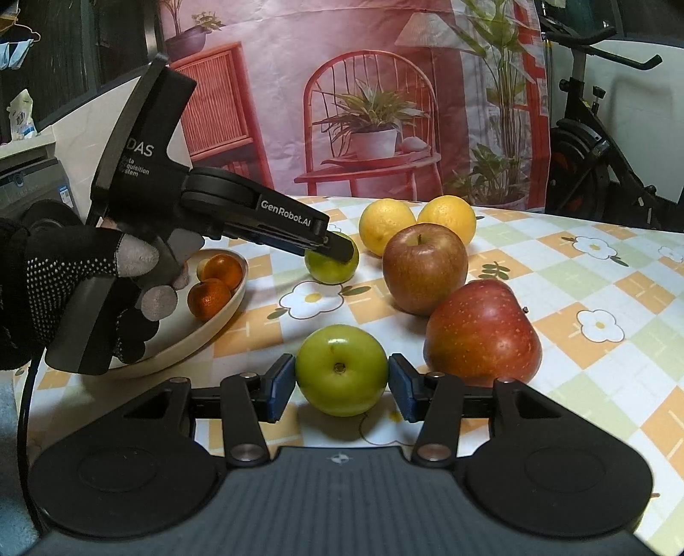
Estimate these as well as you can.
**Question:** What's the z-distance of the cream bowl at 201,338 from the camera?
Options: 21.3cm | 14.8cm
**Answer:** 21.3cm

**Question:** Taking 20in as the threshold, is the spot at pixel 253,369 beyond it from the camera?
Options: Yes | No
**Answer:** No

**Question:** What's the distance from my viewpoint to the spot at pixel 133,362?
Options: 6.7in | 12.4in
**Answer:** 6.7in

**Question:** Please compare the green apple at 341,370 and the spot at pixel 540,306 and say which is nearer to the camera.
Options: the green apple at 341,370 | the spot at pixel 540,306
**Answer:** the green apple at 341,370

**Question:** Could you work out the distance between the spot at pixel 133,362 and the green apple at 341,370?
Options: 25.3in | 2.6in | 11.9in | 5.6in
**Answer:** 5.6in

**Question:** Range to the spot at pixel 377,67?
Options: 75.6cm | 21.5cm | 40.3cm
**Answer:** 75.6cm

